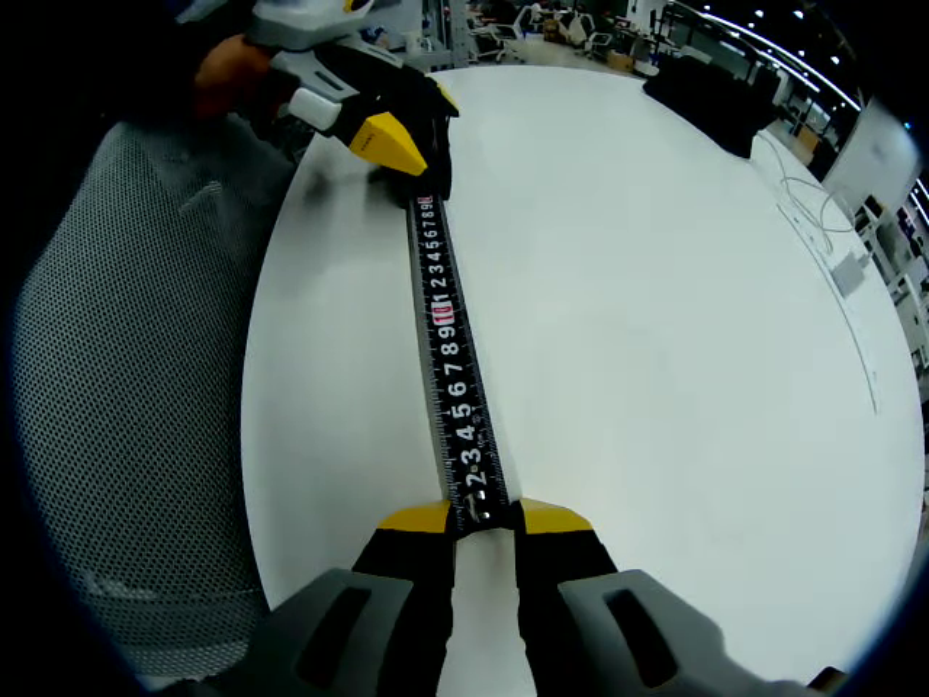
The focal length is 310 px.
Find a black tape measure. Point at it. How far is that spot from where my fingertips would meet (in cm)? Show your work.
Where the fingertips would meet: at (485, 498), depth ≈ 12.5 cm
Black tape measure: at (459, 414), depth ≈ 13.0 cm
Forward = object depth − fingertip depth = 13.0 − 12.5 = 0.5 cm
Right of the fingertips ≈ -1.1 cm
Down from the fingertips ≈ -3.7 cm
Straight-line distance = √(forward² + right² + down²) = √(0.5² + (-1.1)² + (-3.7)²) = 3.9 cm
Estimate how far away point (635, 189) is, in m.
0.208
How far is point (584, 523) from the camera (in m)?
0.085
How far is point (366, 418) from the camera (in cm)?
14.4
